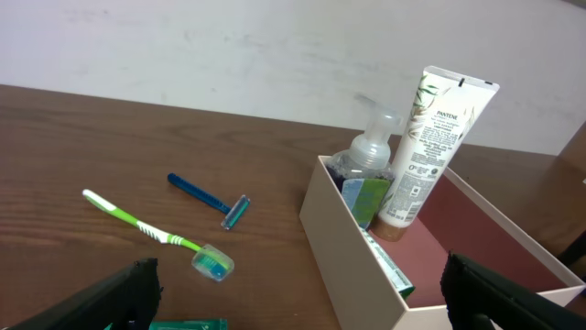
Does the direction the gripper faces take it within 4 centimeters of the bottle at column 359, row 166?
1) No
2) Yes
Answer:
1
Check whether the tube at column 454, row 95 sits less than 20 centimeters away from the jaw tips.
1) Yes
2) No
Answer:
2
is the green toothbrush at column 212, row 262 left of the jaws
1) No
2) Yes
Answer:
2
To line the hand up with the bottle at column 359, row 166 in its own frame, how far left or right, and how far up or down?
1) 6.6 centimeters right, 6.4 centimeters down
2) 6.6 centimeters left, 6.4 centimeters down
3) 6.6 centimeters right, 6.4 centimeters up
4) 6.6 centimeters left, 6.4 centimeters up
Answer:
1
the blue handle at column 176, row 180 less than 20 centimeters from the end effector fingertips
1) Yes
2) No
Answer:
2
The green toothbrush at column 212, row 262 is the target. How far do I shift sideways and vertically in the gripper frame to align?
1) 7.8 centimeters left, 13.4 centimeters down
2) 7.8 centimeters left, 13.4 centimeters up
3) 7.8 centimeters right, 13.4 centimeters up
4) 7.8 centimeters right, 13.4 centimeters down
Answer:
1
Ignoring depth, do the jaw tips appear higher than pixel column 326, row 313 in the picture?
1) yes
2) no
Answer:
1
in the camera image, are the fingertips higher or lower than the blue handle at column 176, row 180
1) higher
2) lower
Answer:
2
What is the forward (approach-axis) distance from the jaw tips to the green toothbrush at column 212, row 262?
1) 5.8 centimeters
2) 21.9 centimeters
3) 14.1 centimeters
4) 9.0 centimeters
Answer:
3
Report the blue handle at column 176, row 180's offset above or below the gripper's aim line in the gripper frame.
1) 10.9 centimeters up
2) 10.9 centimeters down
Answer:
2
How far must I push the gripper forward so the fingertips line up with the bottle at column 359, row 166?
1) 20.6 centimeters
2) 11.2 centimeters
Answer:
1
